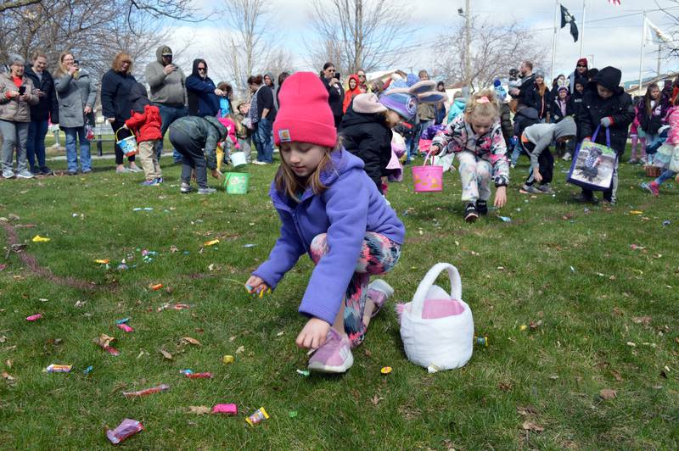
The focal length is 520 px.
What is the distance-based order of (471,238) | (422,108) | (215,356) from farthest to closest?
(422,108), (471,238), (215,356)

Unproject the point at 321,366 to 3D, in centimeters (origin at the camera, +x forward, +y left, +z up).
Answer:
(294, 10, -80)

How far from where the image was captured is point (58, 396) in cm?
283

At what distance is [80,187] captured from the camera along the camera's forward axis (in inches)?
375

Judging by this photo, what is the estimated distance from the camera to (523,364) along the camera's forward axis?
3164 millimetres

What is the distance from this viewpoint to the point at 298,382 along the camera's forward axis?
3.02 m

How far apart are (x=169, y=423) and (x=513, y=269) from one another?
3.46 m

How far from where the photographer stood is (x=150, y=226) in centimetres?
648

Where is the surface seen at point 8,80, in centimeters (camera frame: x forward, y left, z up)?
(1012, 648, 283)

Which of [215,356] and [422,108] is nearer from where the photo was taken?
[215,356]

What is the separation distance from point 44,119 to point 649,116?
14479mm

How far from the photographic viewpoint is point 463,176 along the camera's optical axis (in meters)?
6.84

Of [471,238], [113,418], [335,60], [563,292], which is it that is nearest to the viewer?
[113,418]

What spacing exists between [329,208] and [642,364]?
7.04 ft

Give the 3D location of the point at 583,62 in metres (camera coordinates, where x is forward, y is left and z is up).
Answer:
(13.82, -6.51, 4.36)

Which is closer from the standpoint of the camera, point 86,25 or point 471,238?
point 471,238

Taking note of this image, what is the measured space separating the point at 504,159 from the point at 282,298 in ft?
12.2

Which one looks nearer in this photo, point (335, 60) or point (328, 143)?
point (328, 143)

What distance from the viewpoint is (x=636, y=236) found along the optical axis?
20.3 ft

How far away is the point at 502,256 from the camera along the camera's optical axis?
17.2ft

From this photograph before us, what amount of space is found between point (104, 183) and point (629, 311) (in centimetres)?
929

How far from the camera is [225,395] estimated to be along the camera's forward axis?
9.50ft

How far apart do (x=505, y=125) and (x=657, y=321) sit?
5.24m
